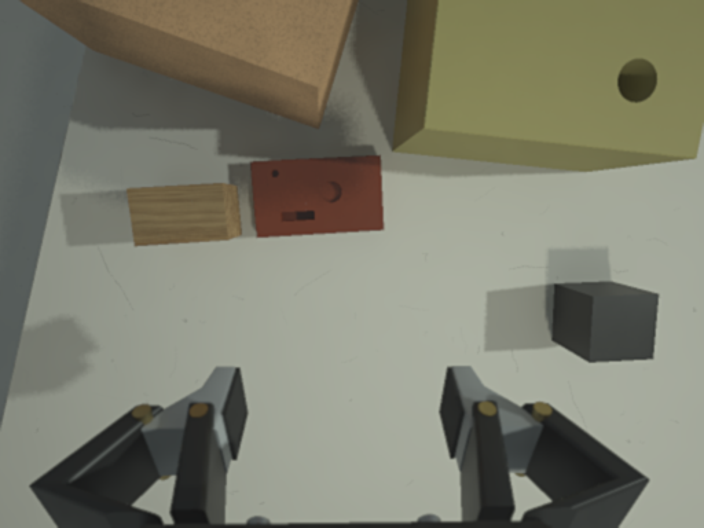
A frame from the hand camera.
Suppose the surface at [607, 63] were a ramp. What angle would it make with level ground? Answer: Approx. 0°
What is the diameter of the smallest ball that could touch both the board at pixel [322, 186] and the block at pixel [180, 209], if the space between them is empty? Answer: Approx. 1.0 centimetres
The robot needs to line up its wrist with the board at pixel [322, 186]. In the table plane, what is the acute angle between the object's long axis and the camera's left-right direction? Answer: Approx. 3°
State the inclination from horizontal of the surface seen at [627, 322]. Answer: Approx. 0°
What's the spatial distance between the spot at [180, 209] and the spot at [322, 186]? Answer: Approx. 8.0 centimetres
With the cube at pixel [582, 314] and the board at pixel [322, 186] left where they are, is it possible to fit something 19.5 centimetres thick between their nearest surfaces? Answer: No
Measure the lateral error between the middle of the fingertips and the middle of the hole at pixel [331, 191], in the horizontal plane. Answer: Approx. 6.7 centimetres
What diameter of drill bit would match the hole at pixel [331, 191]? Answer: Approx. 1.3 centimetres
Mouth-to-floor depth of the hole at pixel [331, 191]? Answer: Approx. 0.3 centimetres
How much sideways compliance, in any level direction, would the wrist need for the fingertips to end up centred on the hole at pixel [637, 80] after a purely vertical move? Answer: Approx. 17.4 centimetres
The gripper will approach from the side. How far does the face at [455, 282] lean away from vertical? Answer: Approx. 90°
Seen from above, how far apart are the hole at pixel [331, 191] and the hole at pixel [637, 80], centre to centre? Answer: Approx. 14.0 centimetres
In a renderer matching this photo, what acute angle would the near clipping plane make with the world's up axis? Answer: Approx. 81°
